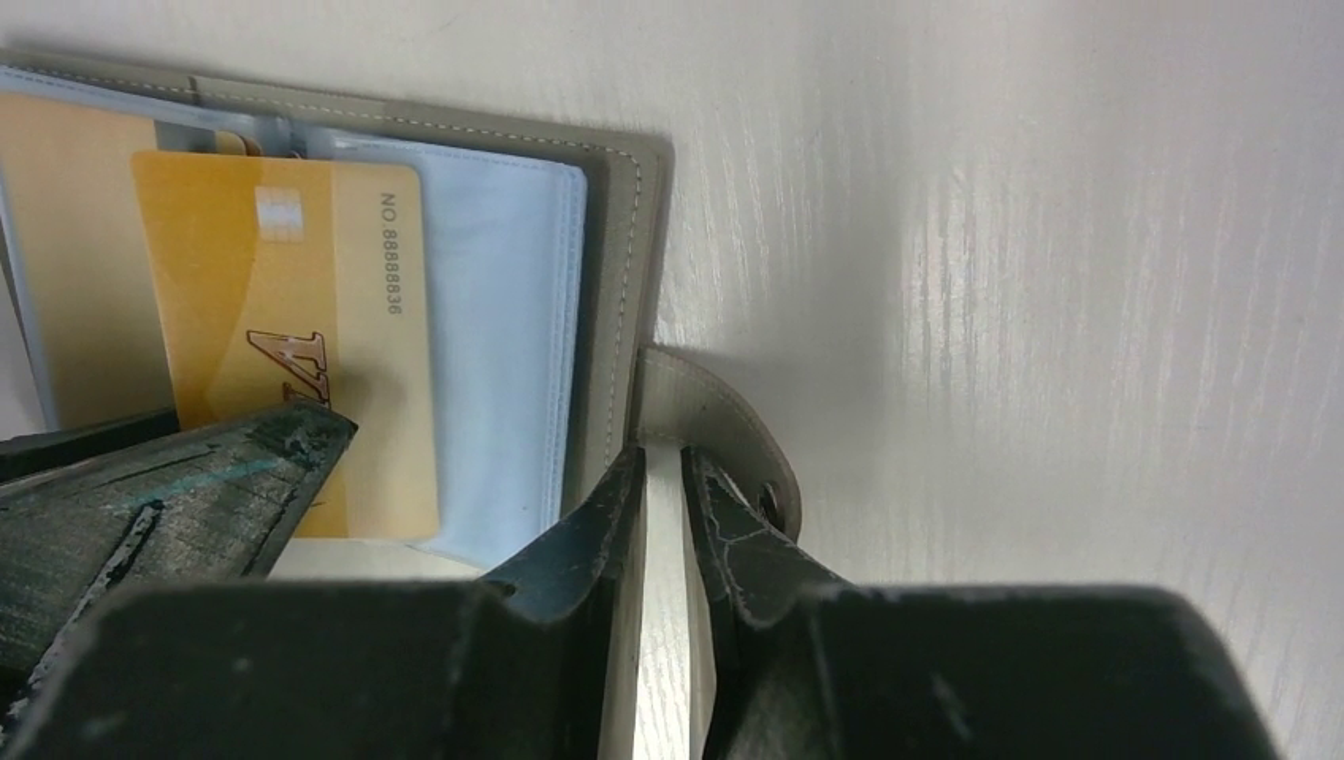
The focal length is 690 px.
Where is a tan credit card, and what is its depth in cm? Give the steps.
Location: (282, 236)
Endpoints: (166, 352), (427, 337)
Size in pixels = √((427 − 166)² + (352 − 337)²) = 261 px
Physical size ≈ 5.6 cm
Distance = focal length × physical size ÷ size in pixels = 690 × 5.6 ÷ 261 = 14.8 cm
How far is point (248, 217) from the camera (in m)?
0.14
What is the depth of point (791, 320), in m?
0.14
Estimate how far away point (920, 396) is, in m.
0.14
